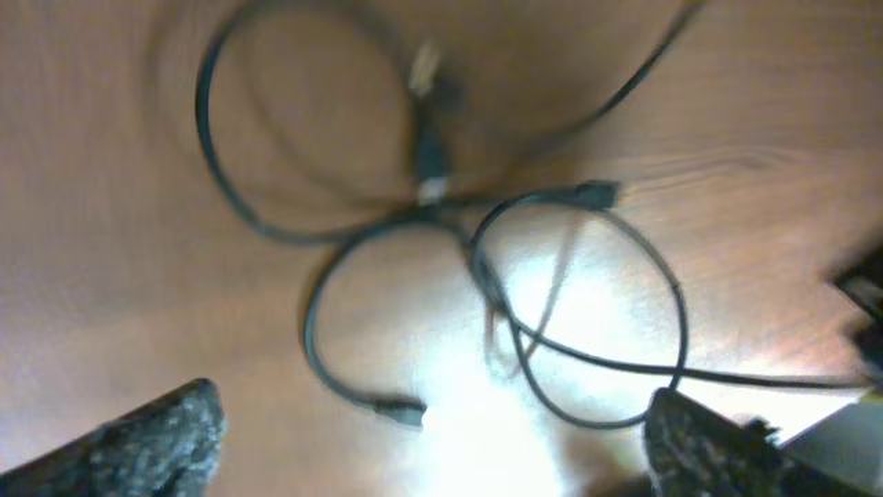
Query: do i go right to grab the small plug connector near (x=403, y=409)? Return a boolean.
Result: False
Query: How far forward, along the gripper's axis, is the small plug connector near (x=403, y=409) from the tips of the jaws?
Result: 0.165 m more.
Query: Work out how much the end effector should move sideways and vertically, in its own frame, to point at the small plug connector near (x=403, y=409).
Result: It's 0.028 m left and 0.170 m down in the gripper's frame.
